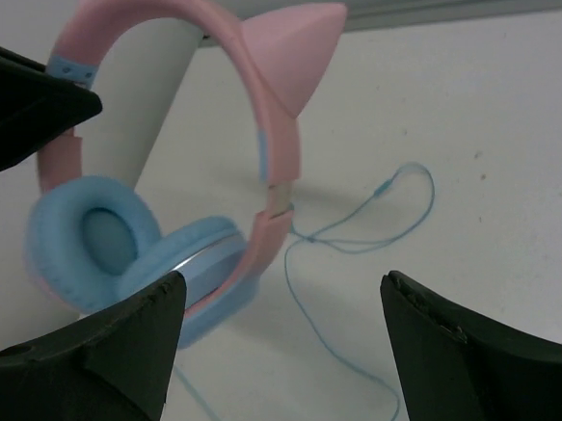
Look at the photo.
Would the ear cups near column 81, row 237 be more than 14 centimeters from the camera in this shot? Answer yes or no.
Yes.
How far does the camera sit from the surface at column 323, row 403?
Approximately 38.7 centimeters.
From the camera's point of view, which is nearer: the surface at column 42, row 218 or the surface at column 26, row 340?
The surface at column 42, row 218.
